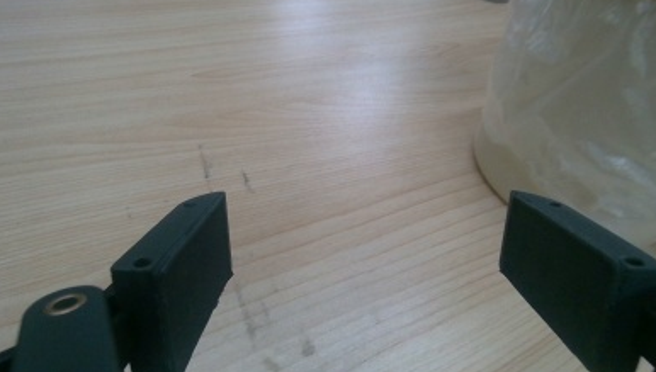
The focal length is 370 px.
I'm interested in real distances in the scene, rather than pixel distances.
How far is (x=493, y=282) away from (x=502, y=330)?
0.083 ft

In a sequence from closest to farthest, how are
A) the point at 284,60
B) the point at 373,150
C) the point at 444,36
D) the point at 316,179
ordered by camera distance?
the point at 316,179
the point at 373,150
the point at 284,60
the point at 444,36

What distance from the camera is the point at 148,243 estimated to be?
0.234 feet

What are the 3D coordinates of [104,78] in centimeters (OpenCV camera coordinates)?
(-16.3, -7.8, 26.7)

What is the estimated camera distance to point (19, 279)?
0.17 m

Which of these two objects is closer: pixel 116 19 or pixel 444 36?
pixel 116 19

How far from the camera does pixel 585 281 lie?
0.07m

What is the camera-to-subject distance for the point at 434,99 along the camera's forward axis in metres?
0.30

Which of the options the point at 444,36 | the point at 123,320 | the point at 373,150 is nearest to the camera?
the point at 123,320

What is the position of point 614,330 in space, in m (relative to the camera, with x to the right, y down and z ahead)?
(0.052, 0.026, 0.066)

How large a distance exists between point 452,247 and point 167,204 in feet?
0.52

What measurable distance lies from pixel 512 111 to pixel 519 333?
11.2 cm

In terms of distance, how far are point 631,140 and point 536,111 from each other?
0.131ft

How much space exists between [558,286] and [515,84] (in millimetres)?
141

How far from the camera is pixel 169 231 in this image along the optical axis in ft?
0.25

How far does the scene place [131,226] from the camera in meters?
0.19

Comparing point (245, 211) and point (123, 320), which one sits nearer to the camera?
point (123, 320)

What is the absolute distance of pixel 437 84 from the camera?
1.025 feet

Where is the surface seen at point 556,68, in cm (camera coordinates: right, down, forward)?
(10.4, -5.3, 16.6)

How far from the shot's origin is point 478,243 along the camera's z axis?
8.16 inches

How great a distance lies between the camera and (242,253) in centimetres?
18.6

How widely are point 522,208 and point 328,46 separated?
0.920 feet

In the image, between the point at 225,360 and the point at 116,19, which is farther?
the point at 116,19
